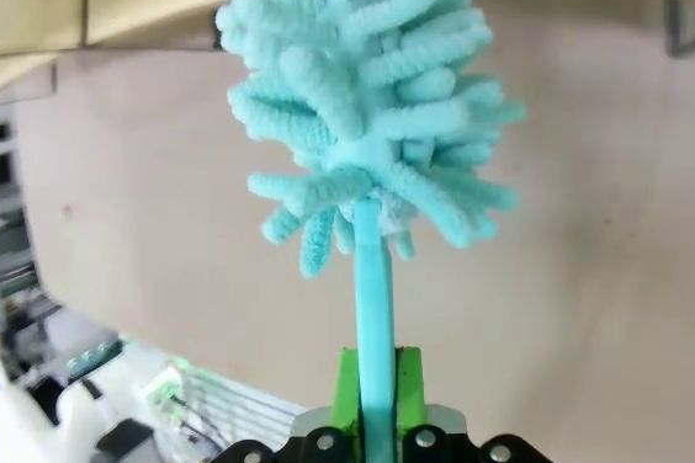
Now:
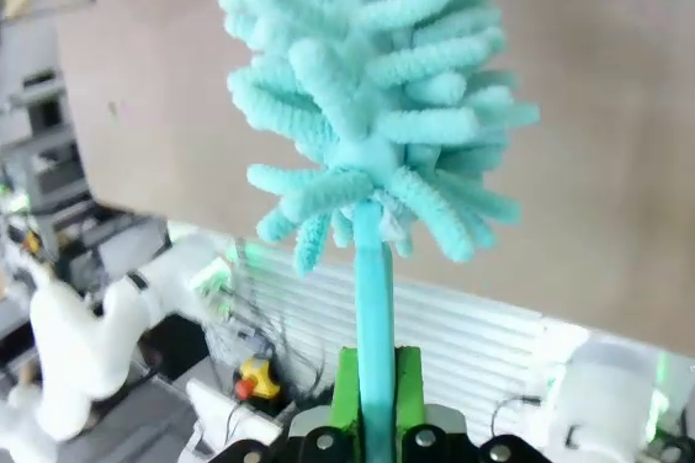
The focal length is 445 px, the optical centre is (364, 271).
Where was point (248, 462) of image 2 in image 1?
on the gripper
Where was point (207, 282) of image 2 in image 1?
[159, 391]
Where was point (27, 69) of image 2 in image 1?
out of view
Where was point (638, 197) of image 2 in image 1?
[591, 376]
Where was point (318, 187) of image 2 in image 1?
moved
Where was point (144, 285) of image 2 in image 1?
[99, 394]
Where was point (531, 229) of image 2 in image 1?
[487, 399]
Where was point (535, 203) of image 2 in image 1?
[492, 378]
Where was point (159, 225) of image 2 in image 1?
hidden
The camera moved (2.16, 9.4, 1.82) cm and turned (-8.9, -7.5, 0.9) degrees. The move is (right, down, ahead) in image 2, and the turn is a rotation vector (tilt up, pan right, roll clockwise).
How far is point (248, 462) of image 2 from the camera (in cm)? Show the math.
In image 1: it moves with the camera, so can't triangulate
Depth by eye ≈ 9.7 cm
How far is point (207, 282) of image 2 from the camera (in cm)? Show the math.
In image 1: (159, 391)
Lens distortion: too large to triangulate
Depth by eye ≈ 86.7 cm
